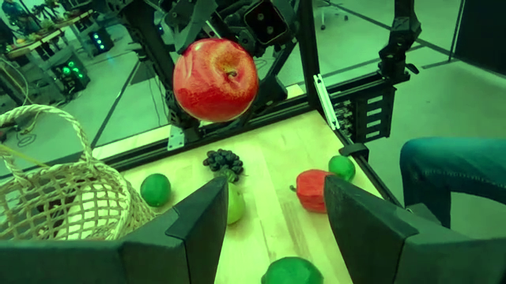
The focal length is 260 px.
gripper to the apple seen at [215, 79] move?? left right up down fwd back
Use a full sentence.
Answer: Measured from the fingertips in the gripper frame, the apple seen at [215, 79] lies 0.045 m to the left, 0.033 m up and 0.128 m forward.
